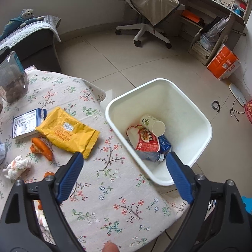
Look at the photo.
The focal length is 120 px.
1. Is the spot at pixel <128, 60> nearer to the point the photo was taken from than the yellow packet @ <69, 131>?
no
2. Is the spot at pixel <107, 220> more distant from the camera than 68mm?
yes
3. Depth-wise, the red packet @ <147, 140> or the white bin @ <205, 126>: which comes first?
The white bin, it seems.
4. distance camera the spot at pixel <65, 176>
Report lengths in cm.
Its depth is about 7.3cm.
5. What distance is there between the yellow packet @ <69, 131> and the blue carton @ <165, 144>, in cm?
36.2cm or so.
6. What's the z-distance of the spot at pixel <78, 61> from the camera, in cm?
I'd estimate 71.2cm.
